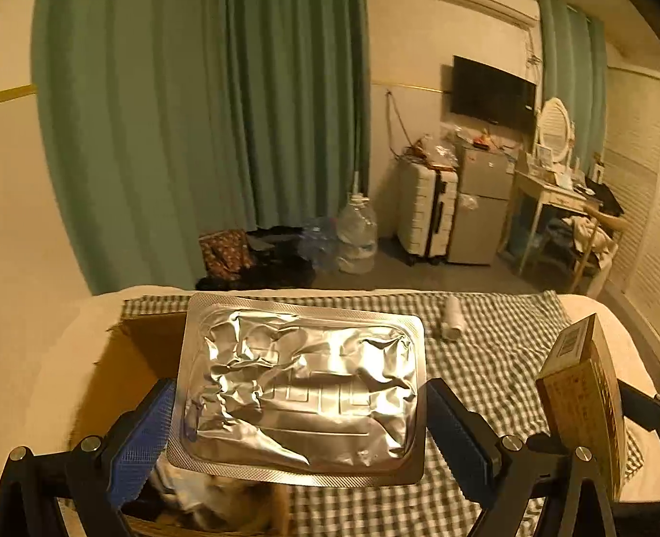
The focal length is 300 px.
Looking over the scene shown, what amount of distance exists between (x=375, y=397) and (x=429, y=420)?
0.078ft

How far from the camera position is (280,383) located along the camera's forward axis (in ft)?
0.321

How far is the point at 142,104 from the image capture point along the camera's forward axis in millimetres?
779

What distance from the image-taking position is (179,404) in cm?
8.9

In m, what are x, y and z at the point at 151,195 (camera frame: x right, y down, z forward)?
(-0.633, -0.282, 0.915)

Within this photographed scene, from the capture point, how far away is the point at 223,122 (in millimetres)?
1664

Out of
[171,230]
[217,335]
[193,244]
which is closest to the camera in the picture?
[217,335]

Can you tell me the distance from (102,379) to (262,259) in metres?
1.496

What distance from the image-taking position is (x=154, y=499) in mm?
233

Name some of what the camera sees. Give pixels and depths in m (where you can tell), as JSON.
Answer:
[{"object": "silver foil blister pack", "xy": [302, 392], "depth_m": 0.097}, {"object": "open cardboard box", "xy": [138, 349], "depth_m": 0.371}, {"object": "medicine box", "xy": [587, 397]}, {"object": "small white bottle", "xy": [452, 317], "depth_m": 0.529}, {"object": "checked cloth", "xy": [496, 368], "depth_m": 0.463}]

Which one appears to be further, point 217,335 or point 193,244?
point 193,244

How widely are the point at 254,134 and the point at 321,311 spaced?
203.7cm

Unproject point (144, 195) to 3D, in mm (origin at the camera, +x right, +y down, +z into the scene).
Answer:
(-633, -269, 869)

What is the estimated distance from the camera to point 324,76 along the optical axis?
167.8 cm

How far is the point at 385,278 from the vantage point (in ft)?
5.790

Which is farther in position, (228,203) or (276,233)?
(276,233)

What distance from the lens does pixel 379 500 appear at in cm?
28.9

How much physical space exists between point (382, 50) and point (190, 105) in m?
1.262
